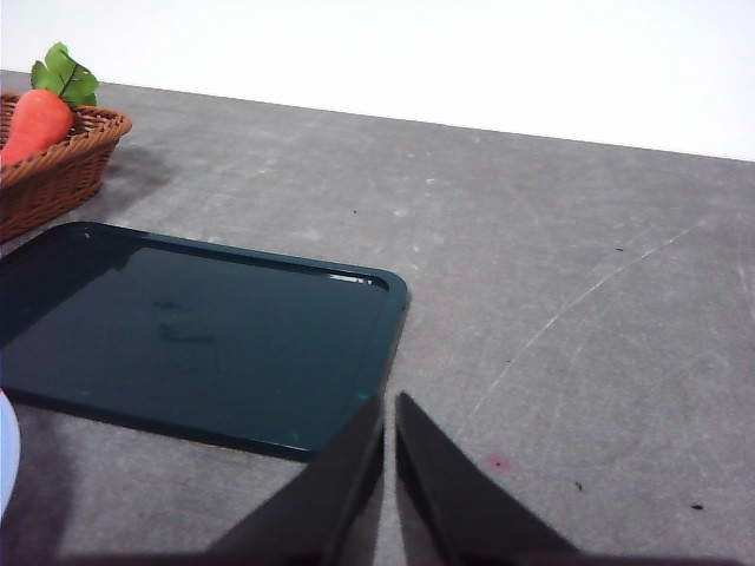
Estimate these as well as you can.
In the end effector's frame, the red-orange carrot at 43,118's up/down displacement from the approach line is 4 cm up.
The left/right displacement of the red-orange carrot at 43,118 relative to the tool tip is 27 cm to the left.
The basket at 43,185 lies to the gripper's left.
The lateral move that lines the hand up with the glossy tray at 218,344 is 10 cm to the left.
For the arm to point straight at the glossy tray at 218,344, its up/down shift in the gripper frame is 7 cm down.
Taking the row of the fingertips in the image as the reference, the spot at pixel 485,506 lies below it.
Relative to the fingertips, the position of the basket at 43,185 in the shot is higher.
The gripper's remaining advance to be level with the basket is 28 cm.
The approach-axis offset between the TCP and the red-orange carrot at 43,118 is 34 cm.
